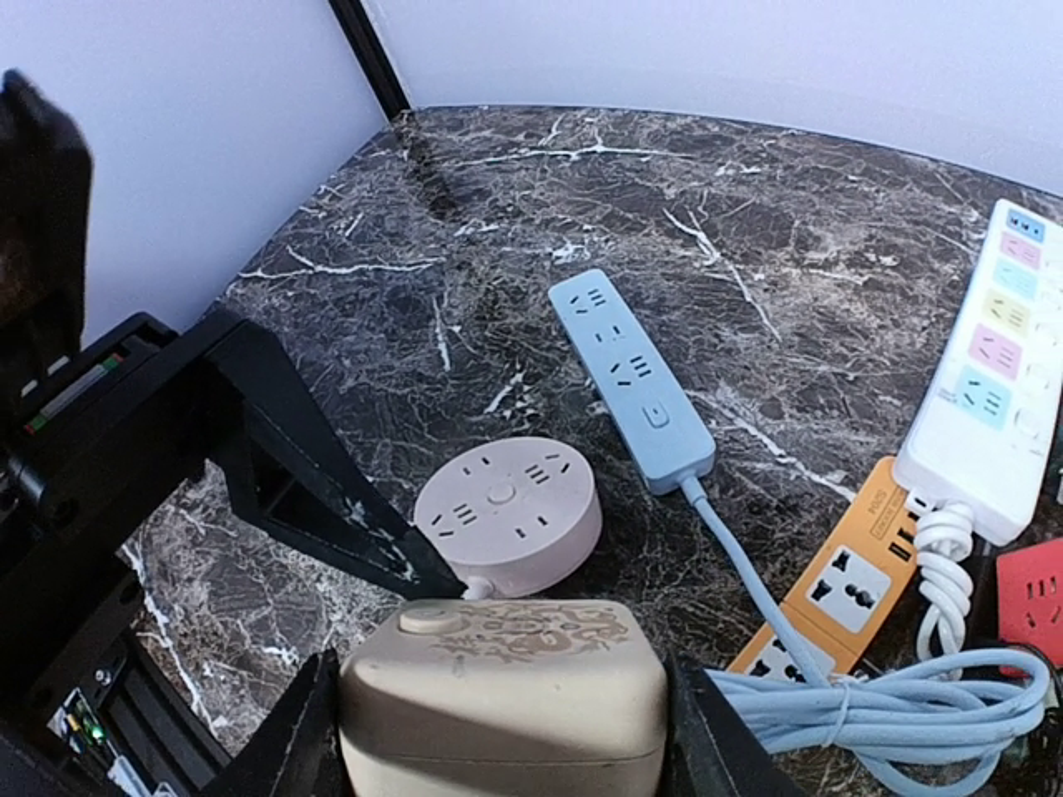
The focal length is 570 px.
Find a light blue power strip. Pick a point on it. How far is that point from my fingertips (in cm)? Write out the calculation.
Where the fingertips would meet: pixel (518, 689), depth ≈ 9.4 cm
Light blue power strip: pixel (666, 435), depth ≈ 31.3 cm
Ahead = object depth - fingertip depth = 31.3 - 9.4 = 21.9 cm
Right of the fingertips ≈ 8.4 cm
Down from the fingertips ≈ -3.2 cm
Total distance = sqrt(ahead^2 + right^2 + down^2) = sqrt(21.9^2 + 8.4^2 + (-3.2)^2) = 23.7 cm
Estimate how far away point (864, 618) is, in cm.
22.1
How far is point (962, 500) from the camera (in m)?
0.214
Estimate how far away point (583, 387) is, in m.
0.382
